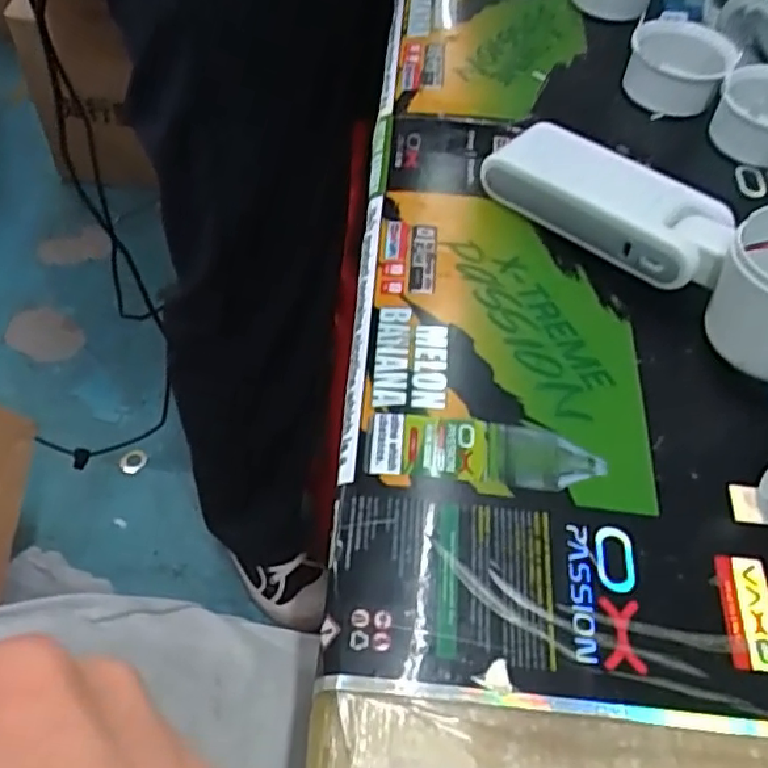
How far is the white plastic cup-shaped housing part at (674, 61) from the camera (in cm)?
41.0
